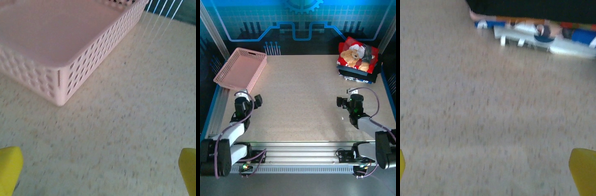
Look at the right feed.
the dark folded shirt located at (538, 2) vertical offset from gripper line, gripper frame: 84 mm up.
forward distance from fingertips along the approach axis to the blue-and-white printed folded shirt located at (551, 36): 167 mm.
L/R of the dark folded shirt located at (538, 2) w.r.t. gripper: Right.
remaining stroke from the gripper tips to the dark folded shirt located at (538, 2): 145 mm.
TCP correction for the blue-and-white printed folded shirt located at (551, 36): 89 mm right, then 45 mm up.
